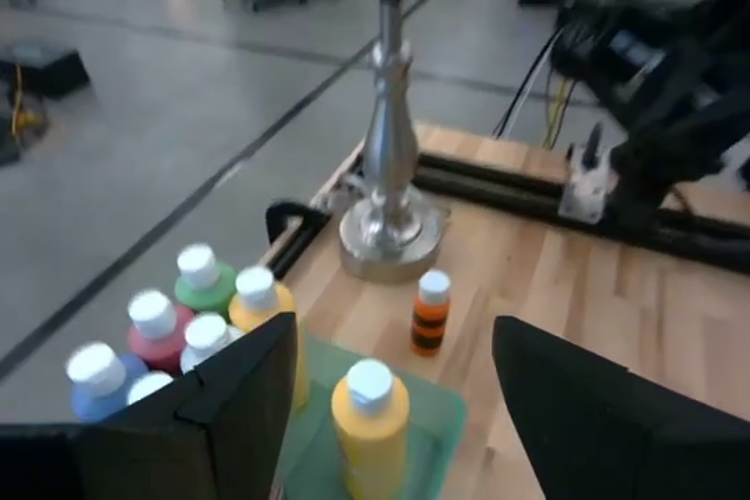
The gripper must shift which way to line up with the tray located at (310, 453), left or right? Left.
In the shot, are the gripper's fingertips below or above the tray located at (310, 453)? Above.
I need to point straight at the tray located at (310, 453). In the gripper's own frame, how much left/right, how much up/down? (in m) 0.050 metres left and 0.243 metres down.
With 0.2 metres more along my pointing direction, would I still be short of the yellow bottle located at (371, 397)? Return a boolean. False
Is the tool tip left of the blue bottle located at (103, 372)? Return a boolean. False
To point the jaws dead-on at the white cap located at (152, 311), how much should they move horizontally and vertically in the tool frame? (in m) 0.149 metres left and 0.085 metres down.
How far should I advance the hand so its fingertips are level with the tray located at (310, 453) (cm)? 21.3 centimetres.
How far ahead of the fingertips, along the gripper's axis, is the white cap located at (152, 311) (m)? 0.176 metres.
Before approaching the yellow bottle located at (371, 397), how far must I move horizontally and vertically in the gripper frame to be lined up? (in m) 0.001 metres left and 0.110 metres down.
